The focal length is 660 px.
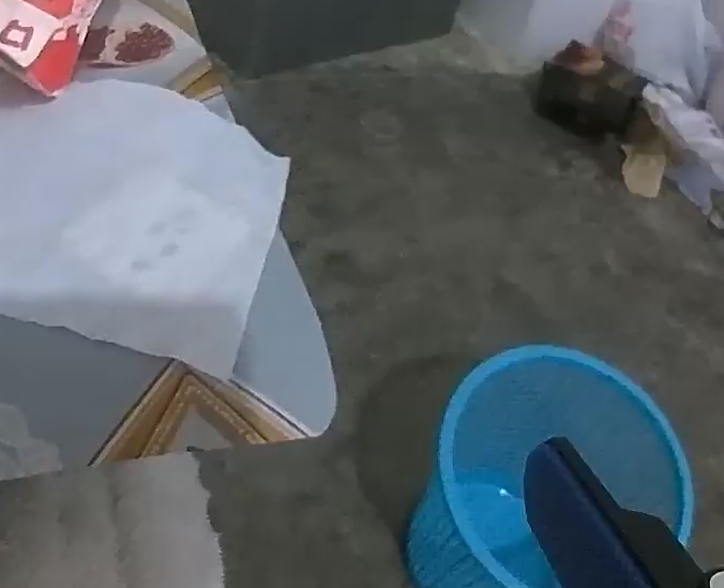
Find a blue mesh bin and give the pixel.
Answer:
[489,508]

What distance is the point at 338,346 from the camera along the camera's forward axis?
0.805m

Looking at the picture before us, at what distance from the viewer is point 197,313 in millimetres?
216

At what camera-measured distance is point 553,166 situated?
1155 millimetres

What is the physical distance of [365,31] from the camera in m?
1.216

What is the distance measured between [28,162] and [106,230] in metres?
0.052

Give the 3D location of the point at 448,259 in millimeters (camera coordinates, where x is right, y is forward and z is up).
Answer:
(124, 942, 48)

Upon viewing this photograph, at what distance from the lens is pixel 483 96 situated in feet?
4.084

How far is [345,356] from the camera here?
0.798 metres

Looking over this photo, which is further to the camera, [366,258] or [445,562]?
[366,258]

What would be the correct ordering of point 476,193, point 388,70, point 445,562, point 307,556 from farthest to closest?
point 388,70, point 476,193, point 307,556, point 445,562

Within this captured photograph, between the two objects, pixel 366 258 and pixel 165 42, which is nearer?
pixel 165 42

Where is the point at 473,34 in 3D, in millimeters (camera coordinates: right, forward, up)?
(267, 1413, 582)

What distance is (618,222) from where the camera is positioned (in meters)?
1.101

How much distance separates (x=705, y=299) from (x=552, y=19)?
0.678m

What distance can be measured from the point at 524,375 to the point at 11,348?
48.8cm

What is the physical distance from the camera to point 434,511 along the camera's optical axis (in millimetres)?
544

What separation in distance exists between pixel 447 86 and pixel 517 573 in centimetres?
91.0
